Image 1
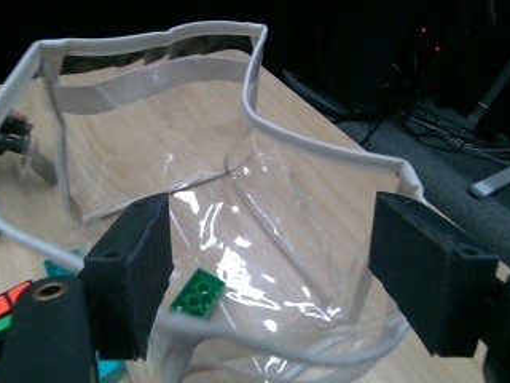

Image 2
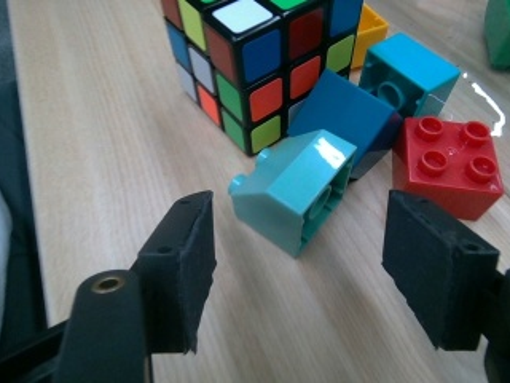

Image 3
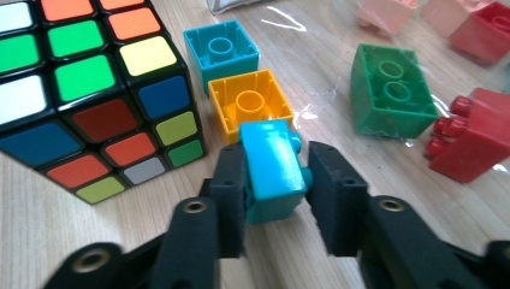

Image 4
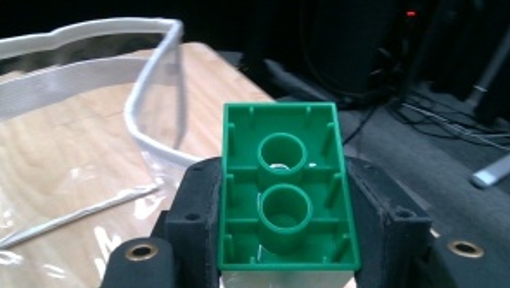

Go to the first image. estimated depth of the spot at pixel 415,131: 183 cm
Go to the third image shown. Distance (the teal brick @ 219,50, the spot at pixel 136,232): 10 cm
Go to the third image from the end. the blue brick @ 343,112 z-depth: 13 cm
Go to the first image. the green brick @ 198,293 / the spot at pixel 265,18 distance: 155 cm
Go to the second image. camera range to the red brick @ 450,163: 12 cm
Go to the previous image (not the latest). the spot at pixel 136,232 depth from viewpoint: 11 cm
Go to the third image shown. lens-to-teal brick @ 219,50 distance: 15 cm
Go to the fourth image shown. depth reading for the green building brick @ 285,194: 9 cm
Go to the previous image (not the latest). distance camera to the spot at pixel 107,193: 11 cm
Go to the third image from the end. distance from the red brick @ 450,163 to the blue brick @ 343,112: 4 cm
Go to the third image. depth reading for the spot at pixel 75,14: 9 cm
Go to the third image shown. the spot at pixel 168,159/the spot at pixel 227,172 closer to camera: The spot at pixel 227,172
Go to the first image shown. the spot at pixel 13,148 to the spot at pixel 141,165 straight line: 14 cm
